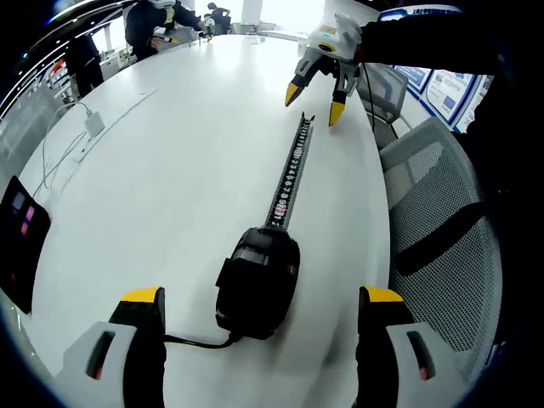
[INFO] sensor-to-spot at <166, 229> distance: 18.6 cm
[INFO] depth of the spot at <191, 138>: 26.4 cm
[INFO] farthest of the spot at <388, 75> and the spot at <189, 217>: the spot at <388, 75>
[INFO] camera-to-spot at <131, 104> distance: 32.1 cm
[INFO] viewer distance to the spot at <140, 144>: 24.9 cm
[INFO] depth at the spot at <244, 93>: 36.4 cm
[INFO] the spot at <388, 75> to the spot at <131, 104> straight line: 192.6 cm
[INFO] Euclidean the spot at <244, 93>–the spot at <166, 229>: 35.0 cm
